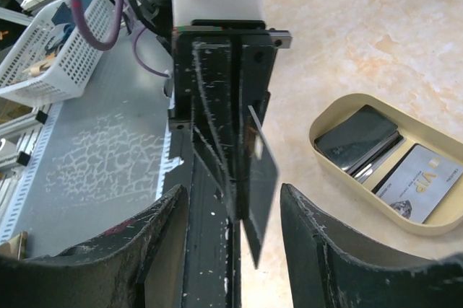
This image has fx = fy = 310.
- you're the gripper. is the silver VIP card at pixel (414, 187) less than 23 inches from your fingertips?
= Yes.
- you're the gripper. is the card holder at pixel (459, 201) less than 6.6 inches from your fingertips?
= No.
